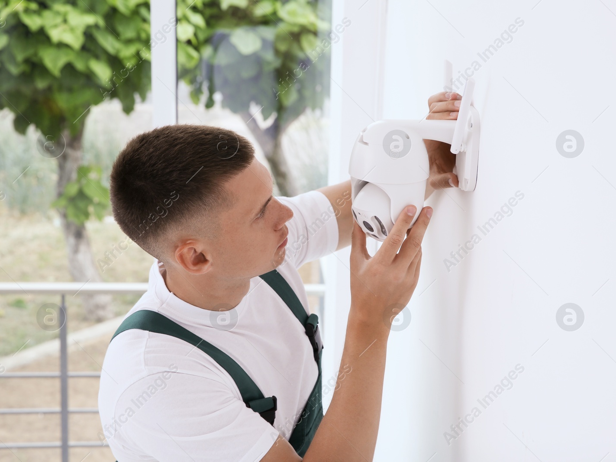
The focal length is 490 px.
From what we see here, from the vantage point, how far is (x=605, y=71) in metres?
0.36

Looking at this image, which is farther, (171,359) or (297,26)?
(297,26)

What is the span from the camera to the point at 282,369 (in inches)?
35.9

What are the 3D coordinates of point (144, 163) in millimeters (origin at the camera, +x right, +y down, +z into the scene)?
(-252, -104, 764)

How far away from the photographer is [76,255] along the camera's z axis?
1.80 metres

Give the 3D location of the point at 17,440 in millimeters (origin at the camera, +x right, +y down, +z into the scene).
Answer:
(-1129, 814, 1929)

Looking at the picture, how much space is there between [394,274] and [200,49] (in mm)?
1148

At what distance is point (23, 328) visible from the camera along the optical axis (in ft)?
6.04

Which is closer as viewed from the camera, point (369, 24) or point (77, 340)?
point (369, 24)

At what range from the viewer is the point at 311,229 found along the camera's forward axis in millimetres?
1015

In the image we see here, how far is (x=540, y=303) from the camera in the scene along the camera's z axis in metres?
0.45

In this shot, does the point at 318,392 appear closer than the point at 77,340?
Yes

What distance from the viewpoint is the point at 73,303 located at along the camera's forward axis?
1822 millimetres

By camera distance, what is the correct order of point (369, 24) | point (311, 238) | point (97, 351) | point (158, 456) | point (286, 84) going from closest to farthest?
point (158, 456) → point (311, 238) → point (369, 24) → point (286, 84) → point (97, 351)

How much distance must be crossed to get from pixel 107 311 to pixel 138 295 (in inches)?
7.2

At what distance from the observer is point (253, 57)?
1.54 meters

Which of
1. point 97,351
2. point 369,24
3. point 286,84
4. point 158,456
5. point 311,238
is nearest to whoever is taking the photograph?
point 158,456

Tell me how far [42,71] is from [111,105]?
24cm

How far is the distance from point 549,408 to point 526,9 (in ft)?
1.22

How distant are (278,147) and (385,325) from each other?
1.02m

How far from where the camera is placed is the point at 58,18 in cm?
165

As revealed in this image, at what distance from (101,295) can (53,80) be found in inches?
30.5

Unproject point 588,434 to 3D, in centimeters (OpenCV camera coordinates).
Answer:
(22, 16, 38)
